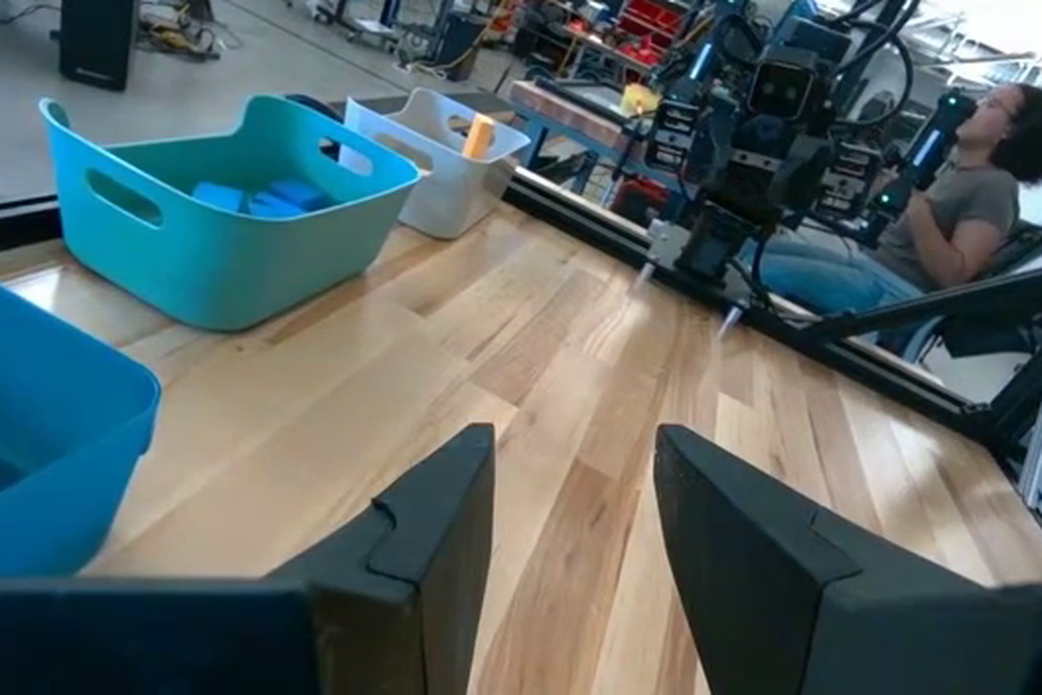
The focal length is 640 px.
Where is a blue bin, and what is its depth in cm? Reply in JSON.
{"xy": [222, 267], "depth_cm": 31.1}
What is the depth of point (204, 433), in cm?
28.3
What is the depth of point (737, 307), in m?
0.696
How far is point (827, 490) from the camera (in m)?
0.464
